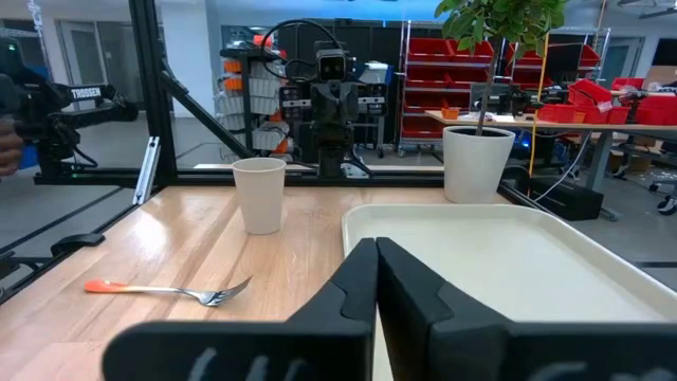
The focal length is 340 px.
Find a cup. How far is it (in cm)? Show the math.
Location: (260, 195)
Edge pixels: (258, 158), (258, 234)
Apparent size = 234 - 158 = 76 px
Real size ≈ 12.0 cm
Distance = focal length * real size / apparent size = 340 * 12.0 / 76 = 53.7 cm
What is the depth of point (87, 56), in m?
4.498
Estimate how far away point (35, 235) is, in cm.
215.0
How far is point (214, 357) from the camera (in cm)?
3.6
